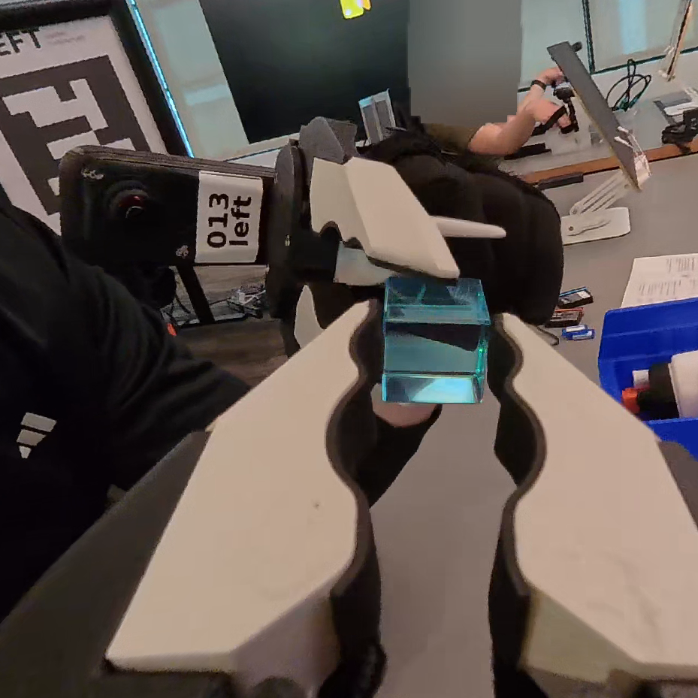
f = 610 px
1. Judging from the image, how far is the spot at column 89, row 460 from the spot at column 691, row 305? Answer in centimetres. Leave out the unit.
53.2
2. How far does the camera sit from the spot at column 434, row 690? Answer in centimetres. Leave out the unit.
37.6
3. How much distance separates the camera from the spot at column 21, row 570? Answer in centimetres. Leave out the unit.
39.3
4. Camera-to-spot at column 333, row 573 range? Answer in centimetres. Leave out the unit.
7.2
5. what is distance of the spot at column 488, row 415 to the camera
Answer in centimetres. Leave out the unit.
66.7
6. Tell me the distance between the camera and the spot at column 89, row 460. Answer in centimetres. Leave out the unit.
44.9
